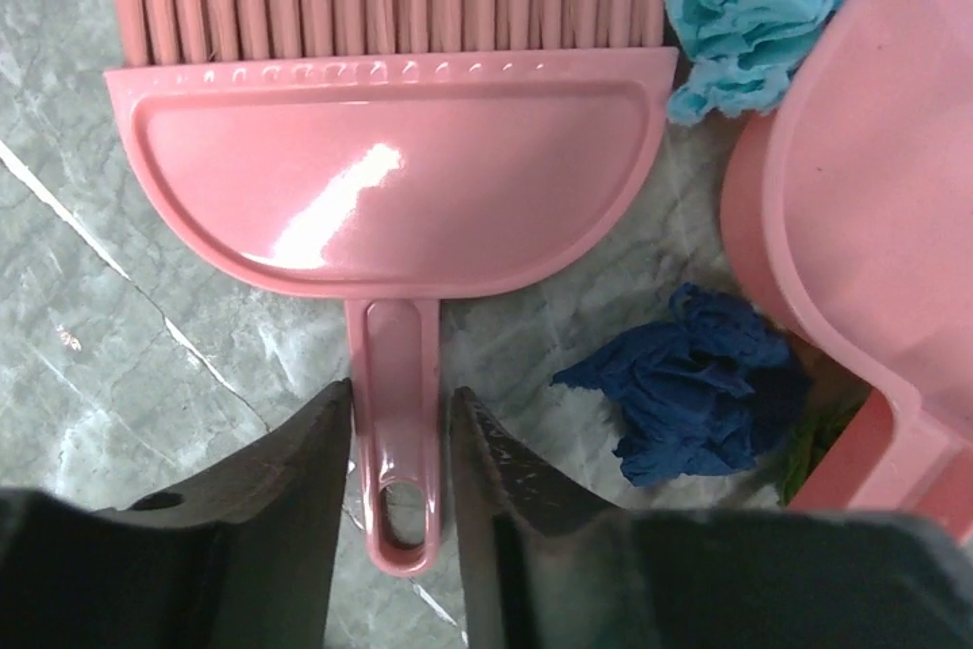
Which would be the incorrect pick if the instruction was 'take the one on the right in this view', the blue wad at pixel (691, 381) or the pink brush at pixel (393, 176)?
=> The pink brush.
Would sliding the brush handle at pixel (395, 392) a little rightward in the image bring it nearer to the blue wad at pixel (691, 381)?
=> Yes.
